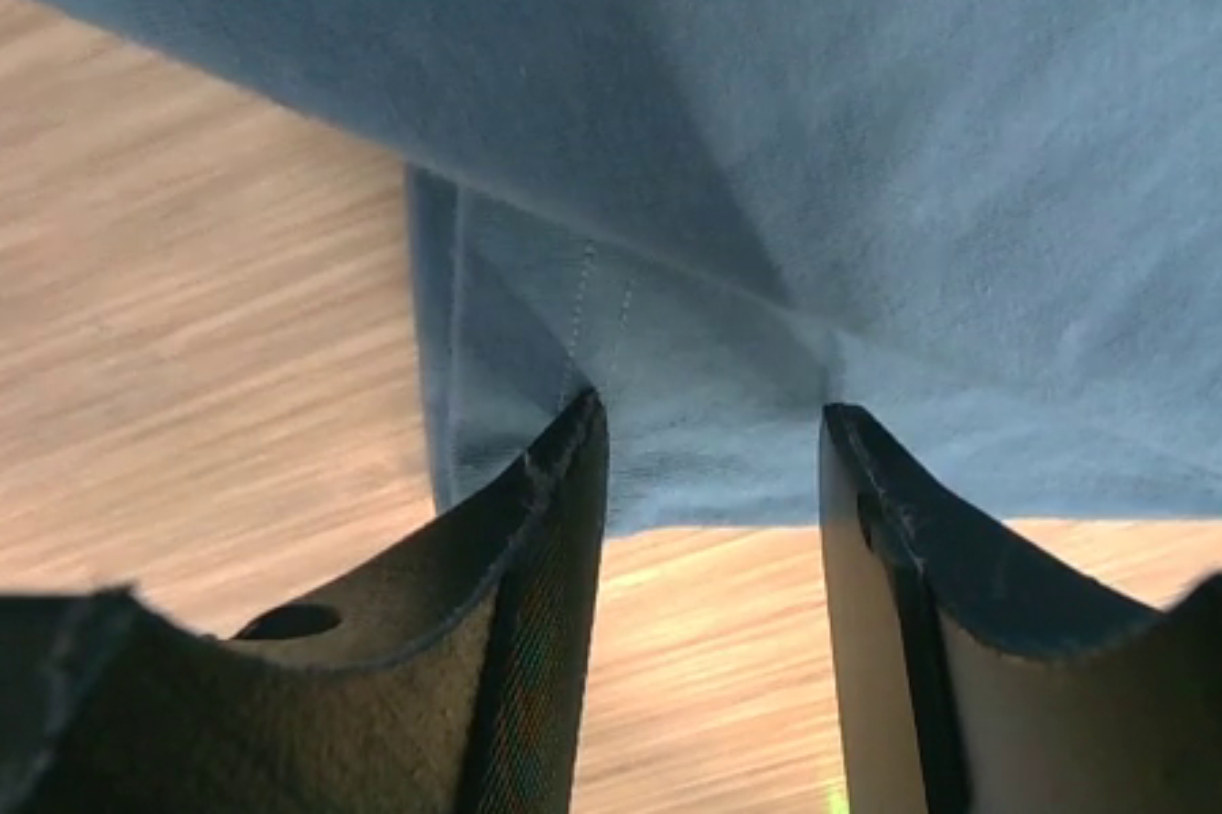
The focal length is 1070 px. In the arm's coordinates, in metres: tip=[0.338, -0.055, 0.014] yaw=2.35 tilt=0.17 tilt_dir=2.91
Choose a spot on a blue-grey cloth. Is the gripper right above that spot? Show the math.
Blue-grey cloth: at (1051, 47)
Spot straight below the gripper: (715, 399)
Offset right in the picture ≈ 0.036 m
Offset up in the picture ≈ 0.057 m
Picture right, in the arm's axes = (cos(yaw), sin(yaw)) = (cos(2.35), sin(2.35)) = (-0.703, 0.711)
Picture up, in the arm's axes = (-sin(yaw), cos(yaw)) = (-0.711, -0.703)
Move = offset right × picture right + offset up × picture up = 0.036 × (-0.703, 0.711) + 0.057 × (-0.711, -0.703) = (-0.066, -0.014) m
Goal = tip + move = (0.338, -0.055) + (-0.066, -0.014) = (0.272, -0.069) m
Distance to move = √((-0.066)² + (-0.014)²) = 0.067 m
Lined up (within 0.02 m)? 0.067 ≥ 0.02, so no
